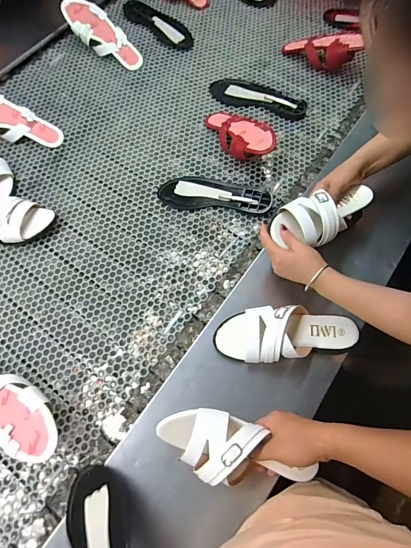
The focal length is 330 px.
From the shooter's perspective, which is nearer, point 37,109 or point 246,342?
point 246,342

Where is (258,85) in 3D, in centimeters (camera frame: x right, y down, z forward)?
(14.3, -51.0, 89.1)

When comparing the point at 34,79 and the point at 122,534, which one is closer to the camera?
the point at 122,534

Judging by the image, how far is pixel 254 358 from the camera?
1.853ft

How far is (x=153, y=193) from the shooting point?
0.77 meters

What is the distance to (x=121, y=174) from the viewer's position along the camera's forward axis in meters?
0.79

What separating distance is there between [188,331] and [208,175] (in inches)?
14.85

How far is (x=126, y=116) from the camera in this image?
86.0 cm

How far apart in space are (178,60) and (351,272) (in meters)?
0.75

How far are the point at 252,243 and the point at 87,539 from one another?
0.57 meters

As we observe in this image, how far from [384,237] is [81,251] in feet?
2.11

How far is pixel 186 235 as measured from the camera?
2.382 ft

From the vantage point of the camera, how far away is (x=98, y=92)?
88.5 cm

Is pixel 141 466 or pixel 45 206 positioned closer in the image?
pixel 141 466

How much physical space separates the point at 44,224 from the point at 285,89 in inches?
27.69

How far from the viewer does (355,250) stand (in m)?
0.68

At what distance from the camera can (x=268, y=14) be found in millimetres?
998

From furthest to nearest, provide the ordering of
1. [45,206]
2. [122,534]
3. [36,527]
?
[45,206]
[36,527]
[122,534]

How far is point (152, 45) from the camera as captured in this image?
3.068 ft

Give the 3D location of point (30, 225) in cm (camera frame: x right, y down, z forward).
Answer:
(-37.2, -10.3, 70.0)

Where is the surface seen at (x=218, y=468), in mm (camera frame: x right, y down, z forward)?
(18, 273, 462)

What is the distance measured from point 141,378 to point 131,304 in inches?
5.80

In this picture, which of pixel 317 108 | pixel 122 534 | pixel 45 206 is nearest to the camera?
pixel 122 534
